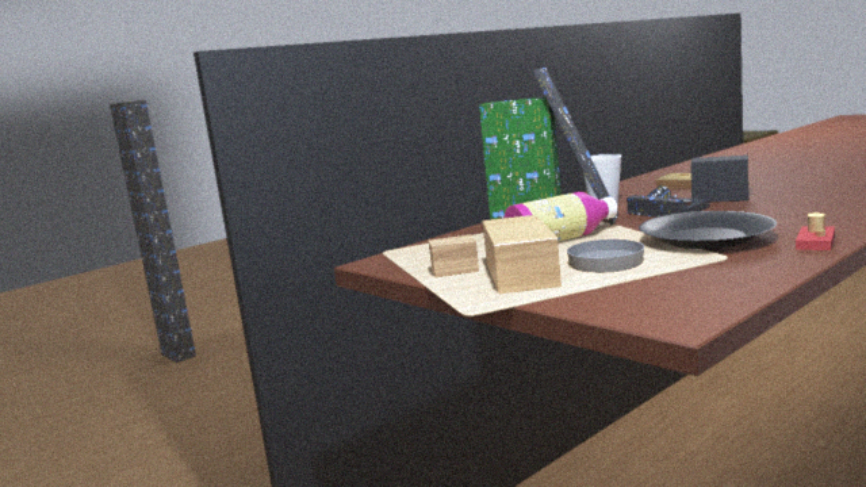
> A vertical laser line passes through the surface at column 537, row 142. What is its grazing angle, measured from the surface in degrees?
0°
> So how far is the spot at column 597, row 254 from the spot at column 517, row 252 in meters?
0.16 m
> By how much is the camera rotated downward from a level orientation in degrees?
13°
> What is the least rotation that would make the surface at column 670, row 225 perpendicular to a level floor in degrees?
66°
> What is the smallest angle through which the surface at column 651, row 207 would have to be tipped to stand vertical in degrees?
1°
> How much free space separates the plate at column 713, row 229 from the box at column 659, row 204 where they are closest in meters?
0.05 m
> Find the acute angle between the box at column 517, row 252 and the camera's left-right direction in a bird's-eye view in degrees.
88°
